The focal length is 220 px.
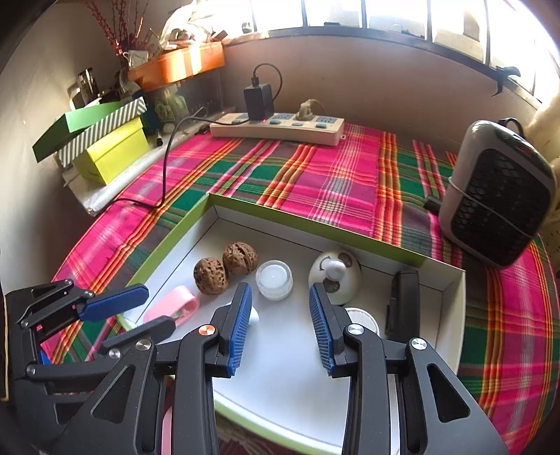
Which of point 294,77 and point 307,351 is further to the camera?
point 294,77

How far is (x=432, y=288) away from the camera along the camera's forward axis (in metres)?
0.145

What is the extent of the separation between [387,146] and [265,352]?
1.145 feet

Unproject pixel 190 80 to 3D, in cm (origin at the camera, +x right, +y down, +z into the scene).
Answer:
(-21.4, -37.6, 39.3)

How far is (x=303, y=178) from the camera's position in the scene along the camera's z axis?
257mm

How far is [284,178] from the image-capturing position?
26.1 cm

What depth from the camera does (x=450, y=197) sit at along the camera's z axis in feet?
0.500

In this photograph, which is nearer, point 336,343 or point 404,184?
point 336,343

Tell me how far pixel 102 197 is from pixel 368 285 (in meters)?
0.454

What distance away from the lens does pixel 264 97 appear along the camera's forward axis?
1.055ft

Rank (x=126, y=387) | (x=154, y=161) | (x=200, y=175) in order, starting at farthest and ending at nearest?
1. (x=154, y=161)
2. (x=200, y=175)
3. (x=126, y=387)

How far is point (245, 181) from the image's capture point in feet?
0.880

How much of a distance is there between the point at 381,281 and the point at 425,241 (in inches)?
2.94

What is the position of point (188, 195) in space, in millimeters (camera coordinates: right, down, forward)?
(-119, -52, 264)

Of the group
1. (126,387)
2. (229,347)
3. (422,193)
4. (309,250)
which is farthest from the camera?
(422,193)

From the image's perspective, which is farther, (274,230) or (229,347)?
(274,230)

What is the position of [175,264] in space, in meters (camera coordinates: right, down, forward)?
(-0.096, 0.027, 0.184)

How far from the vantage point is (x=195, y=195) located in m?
0.261

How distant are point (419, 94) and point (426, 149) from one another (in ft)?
0.429

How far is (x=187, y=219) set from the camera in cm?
18.4

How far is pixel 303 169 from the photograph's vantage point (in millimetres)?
273

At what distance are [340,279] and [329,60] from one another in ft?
1.514

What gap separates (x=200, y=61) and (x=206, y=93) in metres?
0.109
